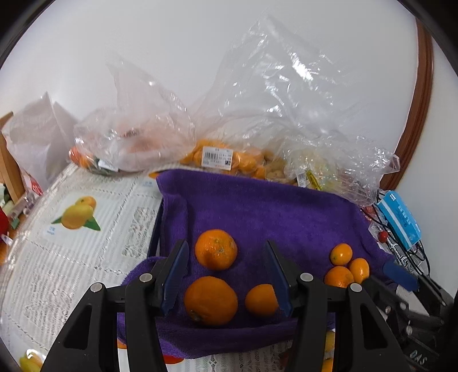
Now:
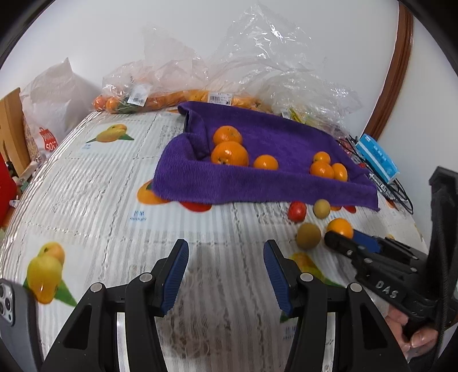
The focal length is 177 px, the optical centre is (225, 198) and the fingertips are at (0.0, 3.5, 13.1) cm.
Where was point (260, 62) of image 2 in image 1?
[272, 119]
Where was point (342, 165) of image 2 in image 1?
[364, 259]
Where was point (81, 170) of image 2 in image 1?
[45, 270]
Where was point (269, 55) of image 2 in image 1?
[287, 110]
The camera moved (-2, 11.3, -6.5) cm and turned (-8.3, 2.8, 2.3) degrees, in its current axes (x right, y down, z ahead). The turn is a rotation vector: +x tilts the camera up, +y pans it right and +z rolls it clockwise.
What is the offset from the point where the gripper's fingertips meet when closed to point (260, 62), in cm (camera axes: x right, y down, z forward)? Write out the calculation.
Same point in image 1: (272, 119)
Lens distortion: too large to triangulate
Estimated depth ≈ 21.0 cm
Right of the camera ≈ 5.5 cm
Down from the camera ≈ -21.2 cm
Offset = (right, down, depth) - fingertips = (5.5, -21.2, 21.0) - (0.0, 3.5, 13.1) = (5.5, -24.7, 7.9) cm
If I closed now, would that point be between the fingertips? no
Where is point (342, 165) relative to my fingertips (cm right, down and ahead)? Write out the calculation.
Same point in image 1: (364, 259)
Lens distortion: too large to triangulate
Estimated depth ≈ 26.0 cm
Right of the camera ≈ 20.7 cm
Down from the camera ≈ -5.9 cm
Offset = (right, down, depth) - fingertips = (20.7, -5.9, 26.0) - (0.0, 3.5, 13.1) = (20.7, -9.4, 12.9) cm
If I closed now, would that point be between the fingertips? no
